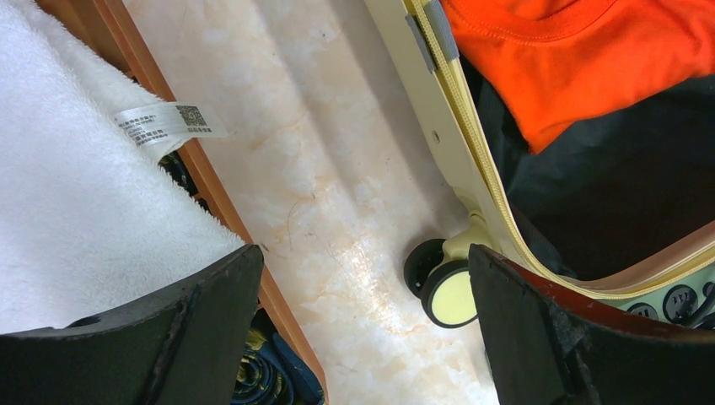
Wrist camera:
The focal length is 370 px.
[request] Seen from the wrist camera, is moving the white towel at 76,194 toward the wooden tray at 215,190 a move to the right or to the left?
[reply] right
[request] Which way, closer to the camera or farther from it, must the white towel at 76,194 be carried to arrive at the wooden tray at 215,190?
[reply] farther
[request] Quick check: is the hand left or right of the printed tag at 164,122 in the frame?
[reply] right
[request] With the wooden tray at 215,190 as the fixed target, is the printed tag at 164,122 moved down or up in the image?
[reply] down
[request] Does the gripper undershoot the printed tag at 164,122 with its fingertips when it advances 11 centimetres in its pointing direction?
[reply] No
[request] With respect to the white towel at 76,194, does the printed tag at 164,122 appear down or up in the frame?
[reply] up
